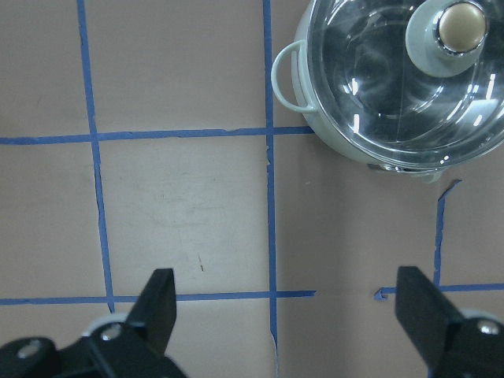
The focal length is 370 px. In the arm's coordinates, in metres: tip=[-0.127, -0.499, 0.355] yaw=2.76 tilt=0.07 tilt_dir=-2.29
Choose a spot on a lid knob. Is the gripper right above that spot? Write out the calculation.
Lid knob: at (462, 23)
Where the gripper would land: (266, 180)
Gap right in the picture ~ 0.153 m
Gap up in the picture ~ 0.149 m
Picture right, in the arm's axes = (cos(yaw), sin(yaw)) = (cos(2.76), sin(2.76)) = (-0.928, 0.372)
Picture up, in the arm's axes = (-sin(yaw), cos(yaw)) = (-0.372, -0.928)
Move = gap right * picture right + gap up * picture up = 0.153 * (-0.928, 0.372) + 0.149 * (-0.372, -0.928) = (-0.197, -0.081) m
Target = tip + move = (-0.127, -0.499) + (-0.197, -0.081) = (-0.324, -0.580) m
Distance to move = sqrt((-0.197)**2 + (-0.081)**2) = 0.213 m
Lined up (within 0.02 m)? 0.213 >= 0.02, so no
